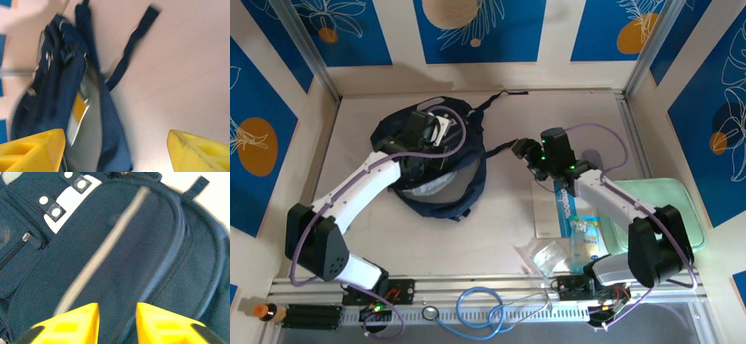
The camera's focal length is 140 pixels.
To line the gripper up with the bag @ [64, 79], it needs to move 4.1 in to the left.
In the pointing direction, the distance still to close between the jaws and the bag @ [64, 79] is 7.7 in.
